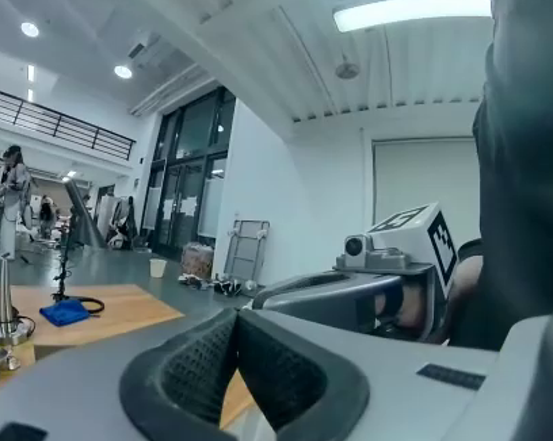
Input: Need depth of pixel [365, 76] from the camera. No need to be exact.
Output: 5 ft
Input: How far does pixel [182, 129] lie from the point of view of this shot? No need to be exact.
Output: 13 ft
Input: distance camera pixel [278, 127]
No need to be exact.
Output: 7 ft
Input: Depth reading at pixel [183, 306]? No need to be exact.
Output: 6 ft
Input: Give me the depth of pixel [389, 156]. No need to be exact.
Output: 7 ft
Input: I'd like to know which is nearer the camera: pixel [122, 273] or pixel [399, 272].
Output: Pixel [399, 272]
